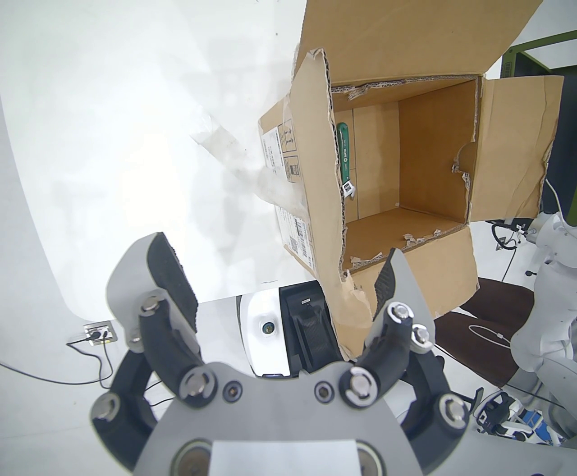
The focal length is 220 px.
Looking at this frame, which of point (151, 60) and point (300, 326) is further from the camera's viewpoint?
point (300, 326)

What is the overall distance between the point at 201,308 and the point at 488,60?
4.080ft

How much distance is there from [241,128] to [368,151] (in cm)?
26.1

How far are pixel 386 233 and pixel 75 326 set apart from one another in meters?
1.298

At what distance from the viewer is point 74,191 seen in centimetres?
30.4

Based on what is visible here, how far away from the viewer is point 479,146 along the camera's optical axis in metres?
0.322

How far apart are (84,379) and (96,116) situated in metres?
1.321

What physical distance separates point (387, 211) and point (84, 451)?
1.977m

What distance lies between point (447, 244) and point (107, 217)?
557mm

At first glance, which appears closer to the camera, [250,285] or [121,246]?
[121,246]

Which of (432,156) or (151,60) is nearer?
(151,60)

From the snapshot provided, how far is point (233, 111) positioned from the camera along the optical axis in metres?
0.340

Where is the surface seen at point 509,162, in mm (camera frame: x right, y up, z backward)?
(389, 133, -334)

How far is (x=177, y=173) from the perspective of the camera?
0.343 m

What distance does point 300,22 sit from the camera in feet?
1.075

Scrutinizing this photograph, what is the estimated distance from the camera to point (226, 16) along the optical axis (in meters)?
0.295

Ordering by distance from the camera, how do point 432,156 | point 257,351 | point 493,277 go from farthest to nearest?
point 493,277 → point 257,351 → point 432,156

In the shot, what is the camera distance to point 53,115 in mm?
267

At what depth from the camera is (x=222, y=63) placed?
31.4cm

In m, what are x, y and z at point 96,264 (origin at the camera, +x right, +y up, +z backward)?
(-0.307, -0.040, -0.344)

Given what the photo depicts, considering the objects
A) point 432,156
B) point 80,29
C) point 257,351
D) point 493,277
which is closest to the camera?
point 80,29

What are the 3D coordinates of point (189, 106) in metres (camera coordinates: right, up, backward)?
(-0.140, 0.205, -0.319)

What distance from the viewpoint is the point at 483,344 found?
0.742 m
